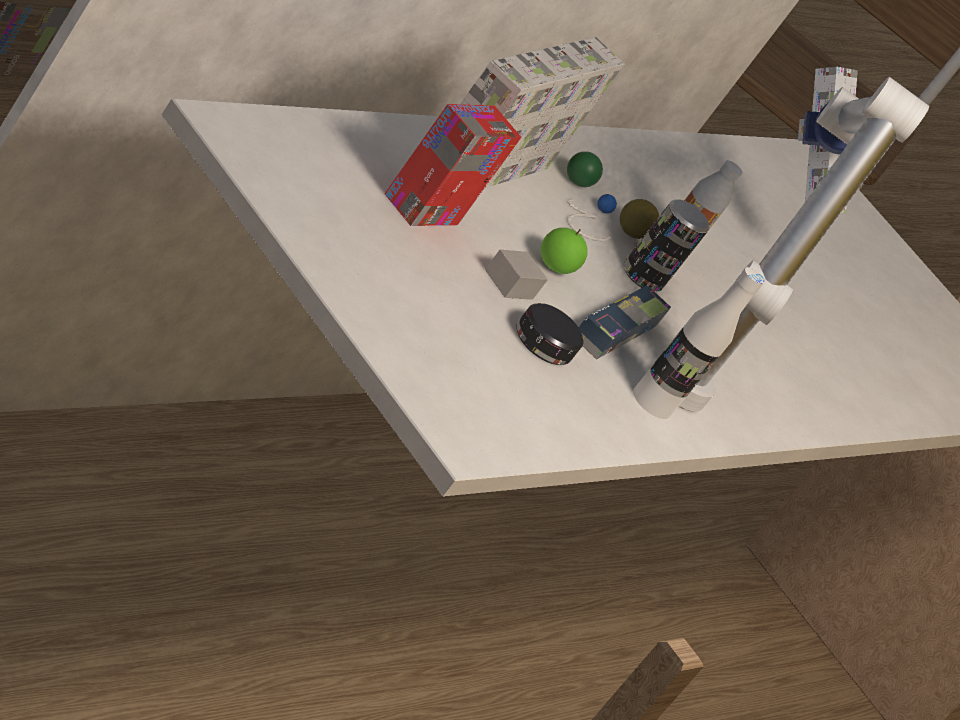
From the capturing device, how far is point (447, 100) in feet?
13.680

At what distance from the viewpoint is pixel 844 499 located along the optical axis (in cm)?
492.7

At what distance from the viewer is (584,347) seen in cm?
354.1

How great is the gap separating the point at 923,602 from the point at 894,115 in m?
1.581

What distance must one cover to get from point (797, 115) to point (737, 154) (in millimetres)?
1248

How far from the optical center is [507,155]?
3.535 m

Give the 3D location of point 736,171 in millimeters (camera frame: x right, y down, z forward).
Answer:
(362, -266, 3828)

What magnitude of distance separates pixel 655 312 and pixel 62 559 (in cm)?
95.4

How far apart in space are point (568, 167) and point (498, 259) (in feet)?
1.268

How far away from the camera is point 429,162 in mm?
3496

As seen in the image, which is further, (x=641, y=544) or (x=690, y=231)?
(x=641, y=544)

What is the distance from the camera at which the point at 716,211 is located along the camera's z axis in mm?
3846

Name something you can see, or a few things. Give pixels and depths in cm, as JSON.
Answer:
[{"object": "box", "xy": [622, 321], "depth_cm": 357.2}]

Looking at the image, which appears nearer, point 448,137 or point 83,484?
point 448,137

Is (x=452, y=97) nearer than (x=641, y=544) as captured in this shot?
Yes

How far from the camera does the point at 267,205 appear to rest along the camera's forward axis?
335.5 centimetres

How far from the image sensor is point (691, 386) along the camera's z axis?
3.494 m

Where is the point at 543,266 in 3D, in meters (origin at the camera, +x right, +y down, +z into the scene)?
(0.085, -0.126, 3.649)
